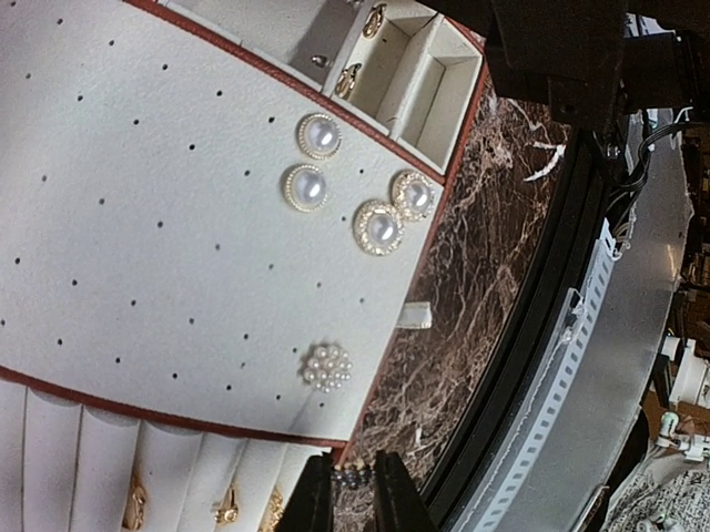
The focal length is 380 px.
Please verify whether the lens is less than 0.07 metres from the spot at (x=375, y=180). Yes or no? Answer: No.
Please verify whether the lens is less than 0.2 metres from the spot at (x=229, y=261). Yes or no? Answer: Yes.
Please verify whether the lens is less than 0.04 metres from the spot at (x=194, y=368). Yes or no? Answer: No.
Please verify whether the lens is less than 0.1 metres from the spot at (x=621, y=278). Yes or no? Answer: No.
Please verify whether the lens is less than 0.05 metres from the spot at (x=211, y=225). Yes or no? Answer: No.
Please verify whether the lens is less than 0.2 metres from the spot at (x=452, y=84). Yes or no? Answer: Yes.
